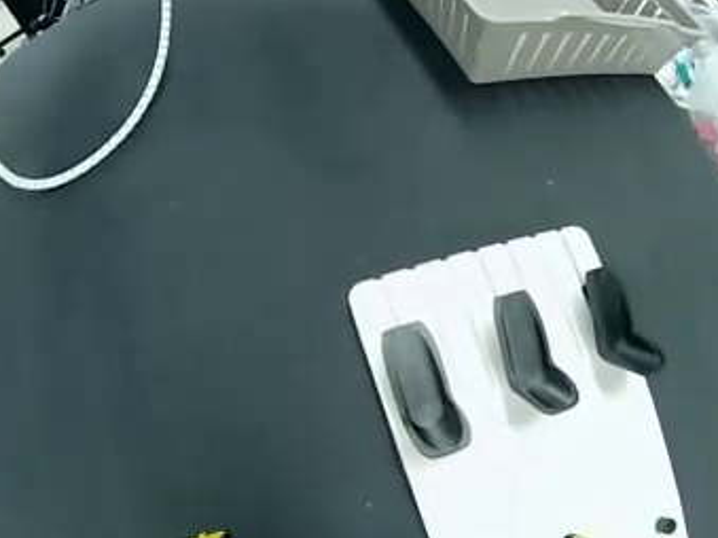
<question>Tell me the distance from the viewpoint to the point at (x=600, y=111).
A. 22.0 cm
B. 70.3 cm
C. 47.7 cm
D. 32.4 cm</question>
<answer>D. 32.4 cm</answer>
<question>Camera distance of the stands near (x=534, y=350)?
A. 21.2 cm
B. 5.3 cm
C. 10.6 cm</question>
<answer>A. 21.2 cm</answer>
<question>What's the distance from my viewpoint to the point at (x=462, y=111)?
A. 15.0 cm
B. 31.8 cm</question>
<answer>B. 31.8 cm</answer>
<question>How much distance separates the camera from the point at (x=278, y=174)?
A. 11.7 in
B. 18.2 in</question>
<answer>A. 11.7 in</answer>
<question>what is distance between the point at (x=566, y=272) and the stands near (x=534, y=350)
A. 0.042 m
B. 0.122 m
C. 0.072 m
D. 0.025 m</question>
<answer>C. 0.072 m</answer>
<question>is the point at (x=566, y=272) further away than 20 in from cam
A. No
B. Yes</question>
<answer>A. No</answer>
